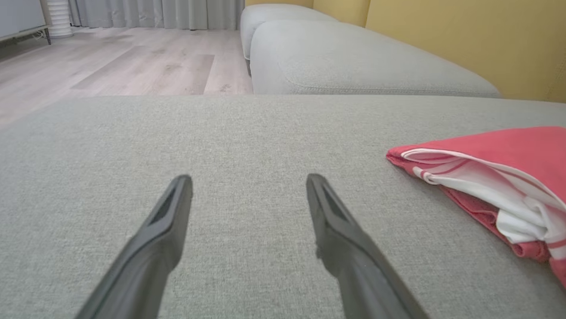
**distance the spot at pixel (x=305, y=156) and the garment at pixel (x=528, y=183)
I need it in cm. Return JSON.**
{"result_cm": 17}

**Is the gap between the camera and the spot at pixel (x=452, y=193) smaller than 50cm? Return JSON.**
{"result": true}

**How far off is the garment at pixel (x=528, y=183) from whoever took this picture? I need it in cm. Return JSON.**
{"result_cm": 21}

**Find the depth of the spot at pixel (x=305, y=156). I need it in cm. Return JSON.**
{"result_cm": 29}

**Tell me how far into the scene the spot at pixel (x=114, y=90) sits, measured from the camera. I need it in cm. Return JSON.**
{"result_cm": 146}

